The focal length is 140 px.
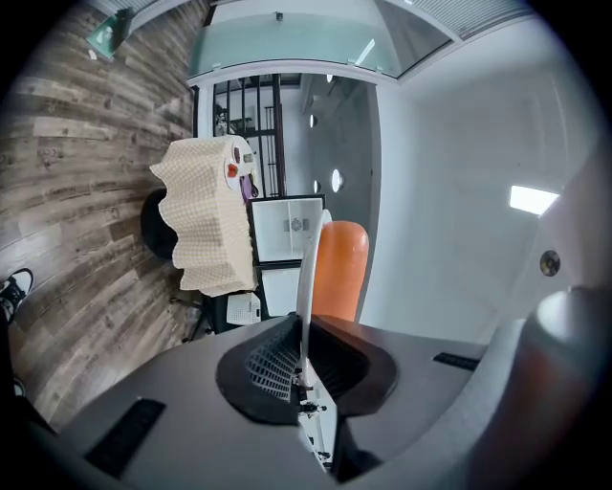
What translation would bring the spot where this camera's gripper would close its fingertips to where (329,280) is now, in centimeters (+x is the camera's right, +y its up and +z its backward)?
(1.1, 2.4, -0.1)

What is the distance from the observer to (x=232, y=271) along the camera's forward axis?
0.578 meters

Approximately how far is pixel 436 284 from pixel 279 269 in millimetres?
3061

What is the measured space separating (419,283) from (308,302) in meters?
2.995

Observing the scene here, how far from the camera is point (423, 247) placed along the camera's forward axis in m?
1.897

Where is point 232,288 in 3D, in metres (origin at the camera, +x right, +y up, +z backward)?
(-0.385, -0.241, -0.707)

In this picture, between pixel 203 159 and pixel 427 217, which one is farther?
pixel 427 217

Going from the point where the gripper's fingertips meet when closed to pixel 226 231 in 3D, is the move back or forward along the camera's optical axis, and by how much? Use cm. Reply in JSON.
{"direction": "forward", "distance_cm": 40.6}

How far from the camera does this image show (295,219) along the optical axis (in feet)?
3.262

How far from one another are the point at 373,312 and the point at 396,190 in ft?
6.553

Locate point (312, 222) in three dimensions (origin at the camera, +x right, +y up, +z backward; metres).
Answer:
(0.052, 0.151, -1.019)

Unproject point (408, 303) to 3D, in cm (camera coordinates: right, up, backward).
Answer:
(200.4, -116.4, -231.4)

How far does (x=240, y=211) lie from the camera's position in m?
0.680

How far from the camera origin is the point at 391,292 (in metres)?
2.134

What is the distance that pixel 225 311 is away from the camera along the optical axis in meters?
0.946

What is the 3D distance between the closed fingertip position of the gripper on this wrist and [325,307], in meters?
0.009

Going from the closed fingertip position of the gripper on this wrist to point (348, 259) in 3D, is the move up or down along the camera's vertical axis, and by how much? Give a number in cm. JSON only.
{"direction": "up", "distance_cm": 4.0}

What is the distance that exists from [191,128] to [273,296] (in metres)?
1.781

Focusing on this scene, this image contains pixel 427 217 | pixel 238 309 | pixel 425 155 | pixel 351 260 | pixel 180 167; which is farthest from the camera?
pixel 427 217

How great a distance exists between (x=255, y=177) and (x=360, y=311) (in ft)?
7.980

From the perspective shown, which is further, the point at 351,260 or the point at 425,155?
the point at 425,155

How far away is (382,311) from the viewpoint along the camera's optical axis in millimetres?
2288

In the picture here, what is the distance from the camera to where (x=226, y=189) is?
51.6cm

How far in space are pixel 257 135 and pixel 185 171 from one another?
1.179 meters

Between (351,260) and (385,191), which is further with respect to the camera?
(385,191)

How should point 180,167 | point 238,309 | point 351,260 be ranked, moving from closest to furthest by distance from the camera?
point 351,260 < point 180,167 < point 238,309

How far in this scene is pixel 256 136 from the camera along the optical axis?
49.61 inches
